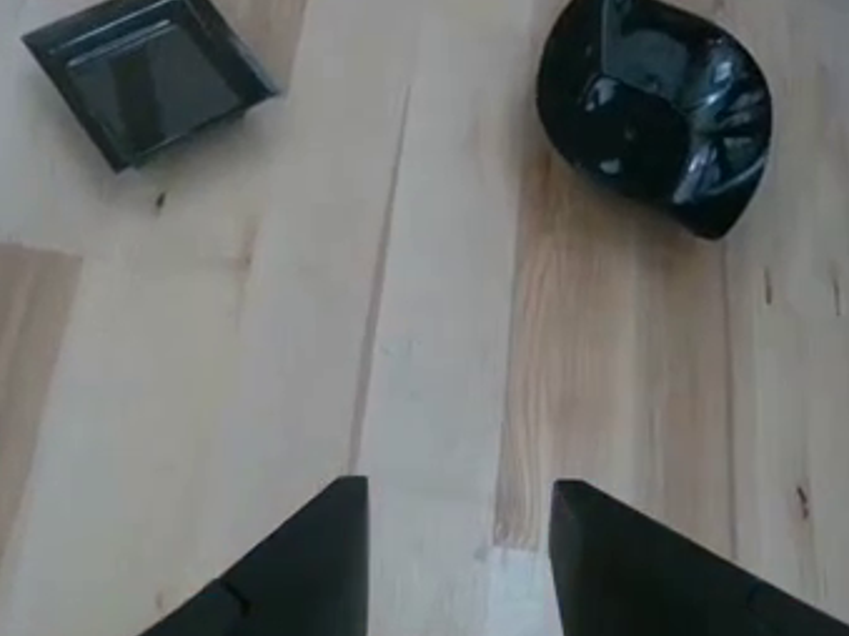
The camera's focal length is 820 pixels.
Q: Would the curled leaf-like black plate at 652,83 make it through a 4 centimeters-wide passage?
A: No
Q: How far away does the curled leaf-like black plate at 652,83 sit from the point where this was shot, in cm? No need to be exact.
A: 30
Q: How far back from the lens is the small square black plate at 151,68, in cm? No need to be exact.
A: 28
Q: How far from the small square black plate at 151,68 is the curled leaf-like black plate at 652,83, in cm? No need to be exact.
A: 18
